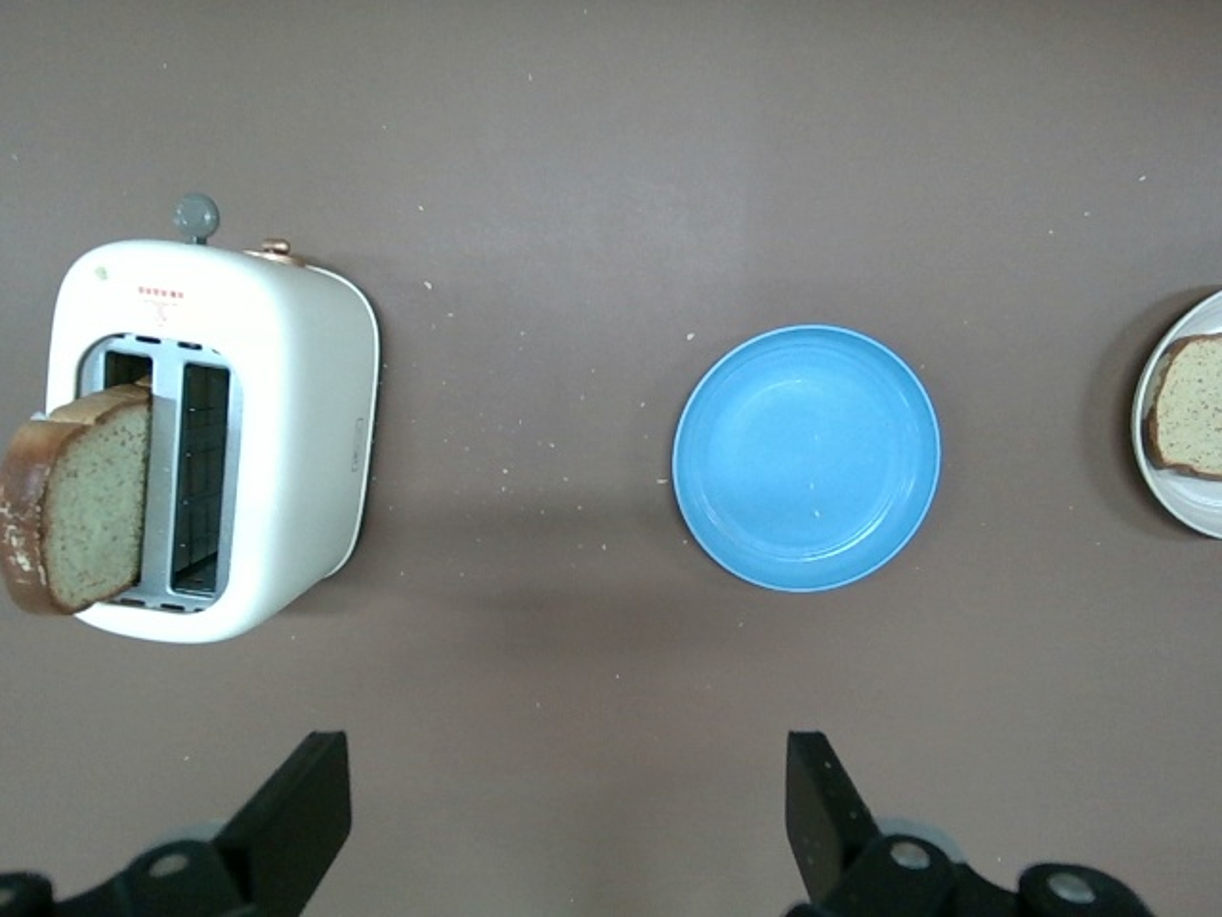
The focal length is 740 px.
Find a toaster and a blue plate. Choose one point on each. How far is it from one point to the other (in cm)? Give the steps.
Toaster: at (252, 342), depth ≈ 38.9 cm
Blue plate: at (808, 447), depth ≈ 55.9 cm
Gap across the image ≈ 34.1 cm
Depth gap = 55.9 − 38.9 = 17.0 cm
Distance = √(gap across the image² + depth gap²) = √(34.1² + 17.0²) = 38.1 cm
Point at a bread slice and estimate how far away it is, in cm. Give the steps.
Pixel: (73, 472)
Edge pixels: (75, 402), (75, 612)
Span in pixels = 612 − 402 = 210 px
True span ≈ 10.3 cm
Depth = focal length × true span / span in pixels = 740 × 10.3 / 210 = 36.3 cm
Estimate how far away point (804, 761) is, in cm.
13.7
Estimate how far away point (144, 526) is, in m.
0.41
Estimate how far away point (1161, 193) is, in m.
0.54
